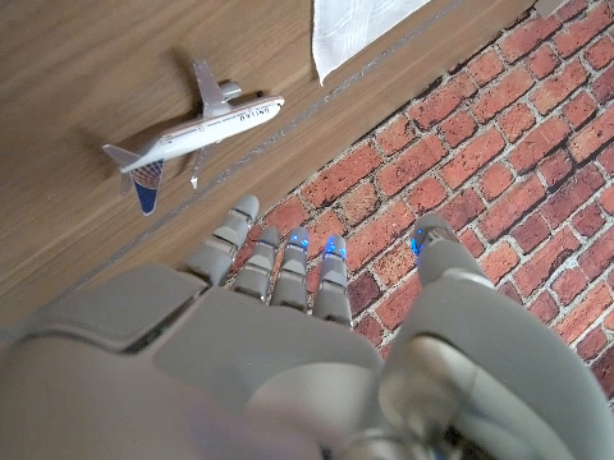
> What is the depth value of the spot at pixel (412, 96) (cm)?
62.7 centimeters
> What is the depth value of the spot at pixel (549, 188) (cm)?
63.8 centimeters
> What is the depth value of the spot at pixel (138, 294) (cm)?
6.6 centimeters
